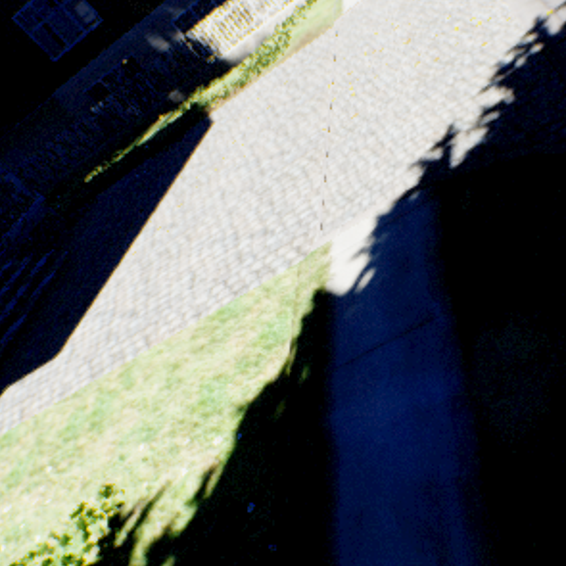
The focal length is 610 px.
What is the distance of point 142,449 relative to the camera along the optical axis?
21.1ft

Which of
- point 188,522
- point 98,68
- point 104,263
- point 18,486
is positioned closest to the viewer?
point 188,522

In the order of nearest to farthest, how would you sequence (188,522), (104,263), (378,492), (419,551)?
(419,551) < (378,492) < (188,522) < (104,263)

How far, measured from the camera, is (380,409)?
4344 mm

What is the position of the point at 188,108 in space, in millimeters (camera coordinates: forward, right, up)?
(19775, -2788, 5426)

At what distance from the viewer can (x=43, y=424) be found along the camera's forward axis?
28.4ft

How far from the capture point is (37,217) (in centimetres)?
1680

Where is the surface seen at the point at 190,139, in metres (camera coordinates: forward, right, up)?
(16.03, -2.21, 3.63)

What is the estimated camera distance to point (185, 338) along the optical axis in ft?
25.2

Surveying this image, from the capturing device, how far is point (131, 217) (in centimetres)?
1395

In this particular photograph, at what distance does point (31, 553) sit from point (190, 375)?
2.23m

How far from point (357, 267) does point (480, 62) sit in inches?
145

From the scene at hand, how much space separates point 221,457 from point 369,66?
773 centimetres

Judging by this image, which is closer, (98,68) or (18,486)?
(18,486)

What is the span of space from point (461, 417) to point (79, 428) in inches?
214

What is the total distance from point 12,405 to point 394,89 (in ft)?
24.6

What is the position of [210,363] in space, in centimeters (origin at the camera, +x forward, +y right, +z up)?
(681, -74, -88)

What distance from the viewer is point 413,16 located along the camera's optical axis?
11.0 m

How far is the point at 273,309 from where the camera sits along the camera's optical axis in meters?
6.71

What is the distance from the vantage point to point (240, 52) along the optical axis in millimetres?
22948

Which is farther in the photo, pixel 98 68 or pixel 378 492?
pixel 98 68

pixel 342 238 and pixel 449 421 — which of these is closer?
pixel 449 421

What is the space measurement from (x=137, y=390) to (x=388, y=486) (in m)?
4.40
